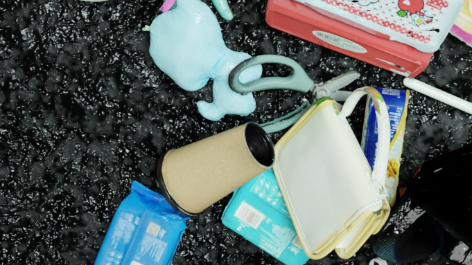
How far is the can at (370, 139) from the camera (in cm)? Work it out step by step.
Edges: (405, 89), (390, 205)
True span across the view ≈ 14.2 cm
Apparent span = √((405 − 390)² + (205 − 89)²) = 117 px
Focal length ≈ 640 px
Depth = focal length × true span ÷ apparent span = 640 × 14.2 ÷ 117 = 77.7 cm
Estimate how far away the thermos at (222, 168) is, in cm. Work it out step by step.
Edges: (163, 195), (263, 129)
True span across the view ≈ 14.7 cm
Apparent span = √((263 − 163)² + (195 − 129)²) = 120 px
Depth = focal length × true span ÷ apparent span = 640 × 14.7 ÷ 120 = 78.4 cm
